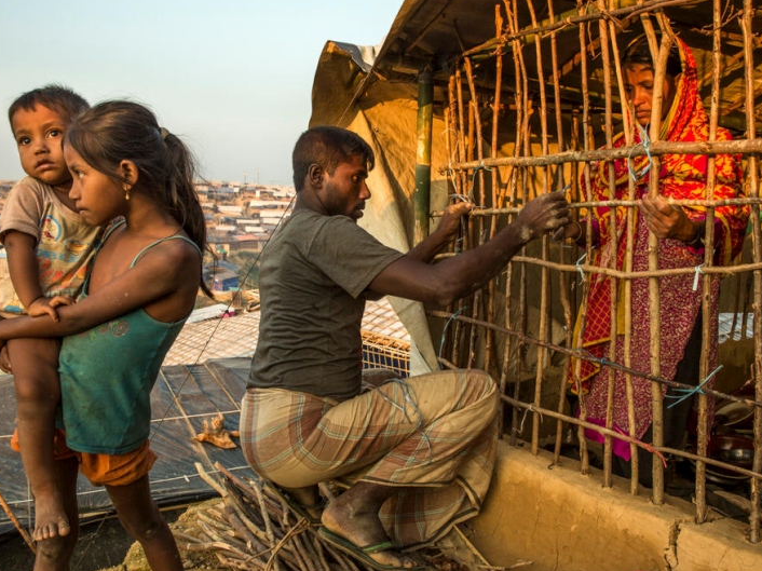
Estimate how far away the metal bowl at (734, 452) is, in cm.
342.2
